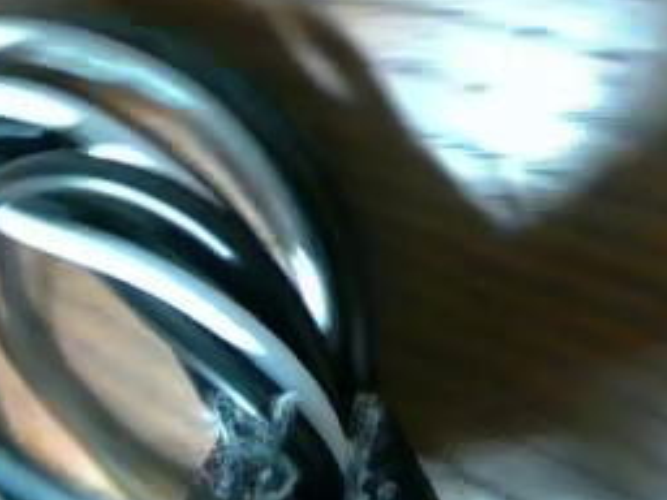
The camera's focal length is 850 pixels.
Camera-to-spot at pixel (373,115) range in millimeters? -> It's roughly 82mm from the lens.
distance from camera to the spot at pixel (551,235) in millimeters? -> Roughly 77mm.
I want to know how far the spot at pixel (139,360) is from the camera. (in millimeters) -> The depth is 118mm.
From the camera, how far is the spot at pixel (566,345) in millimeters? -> It's roughly 82mm from the lens.
